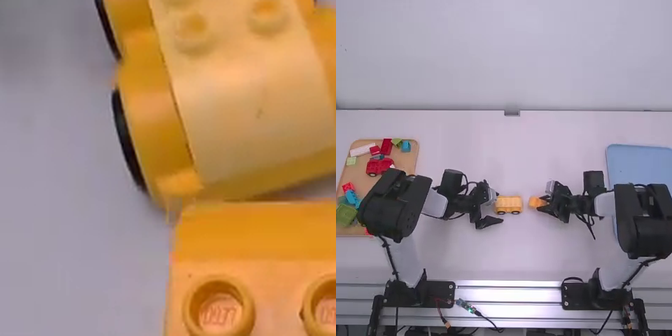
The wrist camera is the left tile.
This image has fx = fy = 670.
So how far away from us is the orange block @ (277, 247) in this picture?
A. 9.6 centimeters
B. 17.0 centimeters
A
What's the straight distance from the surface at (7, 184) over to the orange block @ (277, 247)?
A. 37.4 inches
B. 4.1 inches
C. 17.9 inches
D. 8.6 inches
B
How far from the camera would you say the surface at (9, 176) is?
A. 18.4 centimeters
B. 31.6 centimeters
A
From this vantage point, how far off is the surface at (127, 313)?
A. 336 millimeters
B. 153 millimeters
B
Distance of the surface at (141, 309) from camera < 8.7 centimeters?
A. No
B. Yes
A
